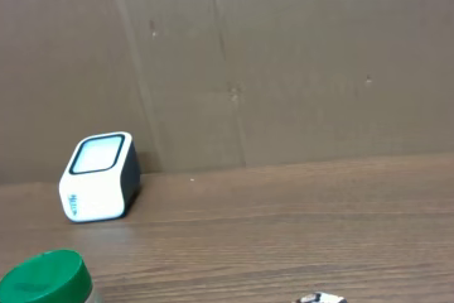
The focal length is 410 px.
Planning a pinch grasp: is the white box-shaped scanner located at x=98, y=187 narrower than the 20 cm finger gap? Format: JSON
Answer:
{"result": true}
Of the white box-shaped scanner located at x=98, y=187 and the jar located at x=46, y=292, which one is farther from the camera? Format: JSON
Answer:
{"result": "white box-shaped scanner"}
